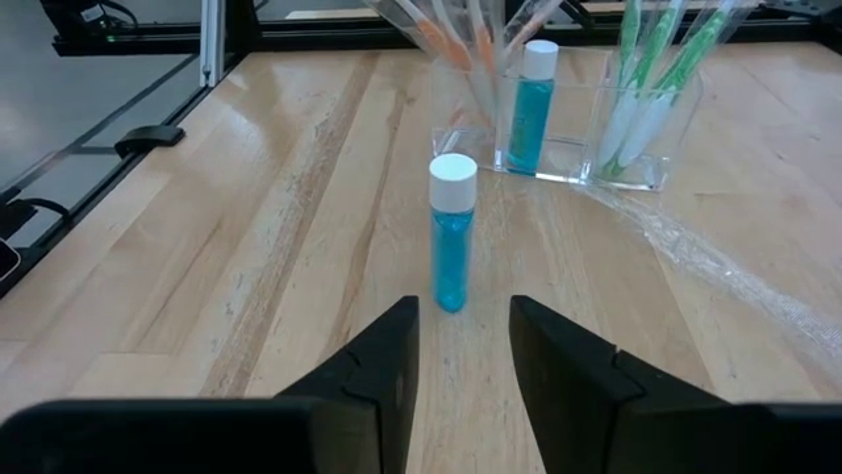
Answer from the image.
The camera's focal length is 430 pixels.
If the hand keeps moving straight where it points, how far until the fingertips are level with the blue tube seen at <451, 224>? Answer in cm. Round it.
Looks like 9 cm.
